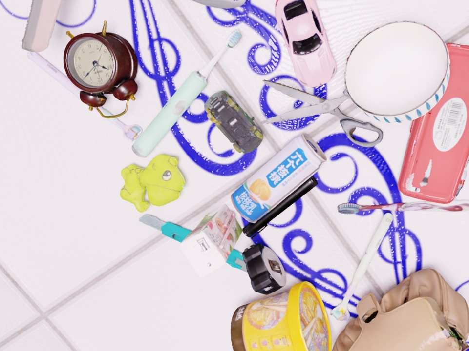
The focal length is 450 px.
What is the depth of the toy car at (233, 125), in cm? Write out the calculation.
Opposite edges: (210, 96), (256, 148)
Actual size ≈ 9.4 cm
Apparent size = √((256 − 210)² + (148 − 96)²) = 69 px
Distance = focal length × actual size ÷ apparent size = 450 × 9.4 ÷ 69 = 61.3 cm
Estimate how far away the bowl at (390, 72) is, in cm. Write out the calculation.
Opposite edges: (345, 72), (449, 72)
Actual size ≈ 12.3 cm
Apparent size = 449 − 345 = 104 px
Distance = focal length × actual size ÷ apparent size = 450 × 12.3 ÷ 104 = 53.2 cm
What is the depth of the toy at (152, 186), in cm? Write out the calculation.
Opposite edges: (119, 194), (182, 173)
Actual size ≈ 9.5 cm
Apparent size = √((182 − 119)² + (194 − 173)²) = 66 px
Distance = focal length × actual size ÷ apparent size = 450 × 9.5 ÷ 66 = 64.8 cm
